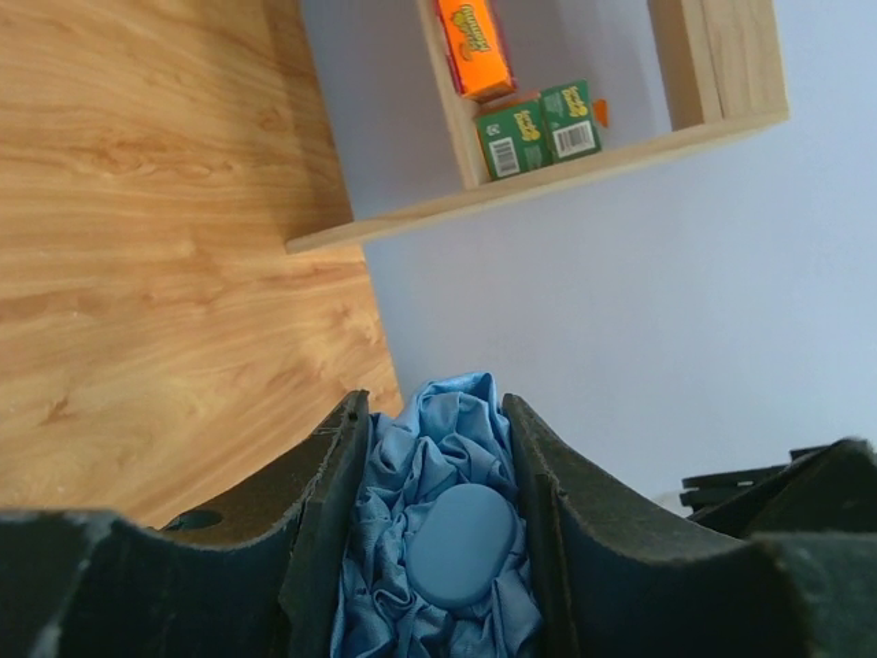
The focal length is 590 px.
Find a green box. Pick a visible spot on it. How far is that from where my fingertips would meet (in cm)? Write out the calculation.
Where the fingertips would meet: at (436, 404), depth: about 14.9 cm
Green box: at (566, 103), depth: about 56.3 cm
Ahead = object depth - fingertip depth = 56.3 - 14.9 = 41.4 cm
Right of the fingertips: about 12.0 cm
Down from the fingertips: about -23.8 cm
Straight-line distance = sqrt(ahead^2 + right^2 + down^2) = sqrt(41.4^2 + 12.0^2 + (-23.8)^2) = 49.2 cm
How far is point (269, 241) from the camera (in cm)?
59.4
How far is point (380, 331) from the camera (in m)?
0.81
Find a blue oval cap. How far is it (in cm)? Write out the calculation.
Pixel: (462, 542)
Opposite edges: (427, 601), (495, 491)
Size in pixels = sqrt((495 - 427)^2 + (601 - 491)^2) = 129 px
Real size: about 2.1 cm
Depth = focal length * real size / size in pixels = 590 * 2.1 / 129 = 9.6 cm
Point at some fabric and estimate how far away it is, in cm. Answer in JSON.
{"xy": [437, 448], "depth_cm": 11.4}
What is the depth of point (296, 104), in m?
0.71
